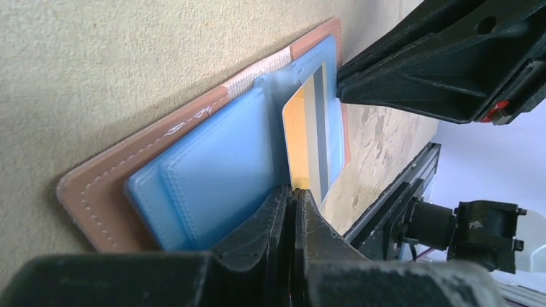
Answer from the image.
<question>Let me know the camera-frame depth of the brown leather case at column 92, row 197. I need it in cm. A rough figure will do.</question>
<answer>8 centimeters, roughly.</answer>
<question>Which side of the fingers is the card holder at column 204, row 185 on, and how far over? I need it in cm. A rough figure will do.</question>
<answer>Best guess: 3 centimeters left.</answer>
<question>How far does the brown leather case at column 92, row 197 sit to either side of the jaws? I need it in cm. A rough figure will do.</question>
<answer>It comes to 5 centimeters left.</answer>
